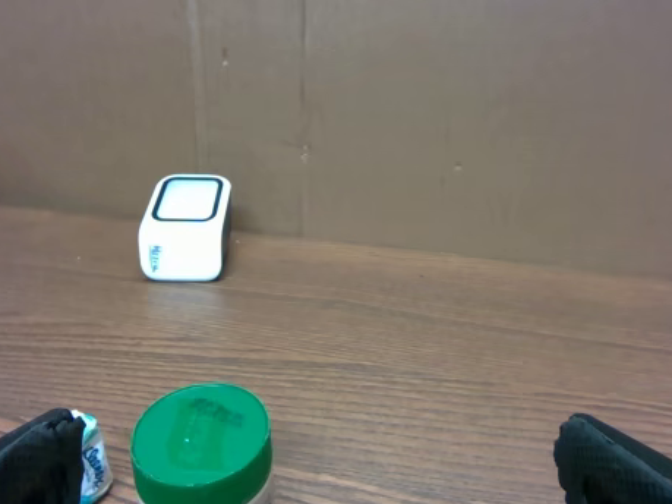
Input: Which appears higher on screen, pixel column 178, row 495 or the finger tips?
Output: The finger tips.
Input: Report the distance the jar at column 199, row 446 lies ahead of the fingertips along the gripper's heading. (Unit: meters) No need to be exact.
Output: Approximately 0.09 m.
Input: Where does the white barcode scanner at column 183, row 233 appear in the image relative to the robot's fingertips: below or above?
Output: Above.
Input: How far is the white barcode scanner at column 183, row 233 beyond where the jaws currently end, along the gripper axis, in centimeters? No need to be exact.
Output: Approximately 40 cm.
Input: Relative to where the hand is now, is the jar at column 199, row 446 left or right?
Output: Left.
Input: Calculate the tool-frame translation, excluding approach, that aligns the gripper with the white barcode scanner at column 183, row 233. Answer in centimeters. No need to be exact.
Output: 16 cm left, then 11 cm down.
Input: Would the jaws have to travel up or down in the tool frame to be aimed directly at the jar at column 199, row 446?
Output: Down.
